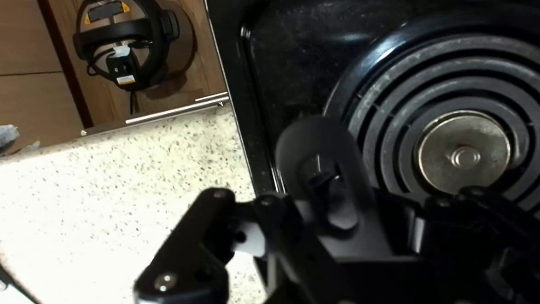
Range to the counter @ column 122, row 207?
340 mm.

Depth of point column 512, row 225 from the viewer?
111 mm.

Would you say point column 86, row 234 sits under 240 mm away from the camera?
Nope.

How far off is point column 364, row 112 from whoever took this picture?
218 mm.

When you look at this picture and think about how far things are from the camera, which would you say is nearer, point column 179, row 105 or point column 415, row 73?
Point column 415, row 73.

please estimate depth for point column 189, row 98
1136 mm.

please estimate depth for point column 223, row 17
219 mm.

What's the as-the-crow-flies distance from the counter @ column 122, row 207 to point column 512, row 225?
325 mm.

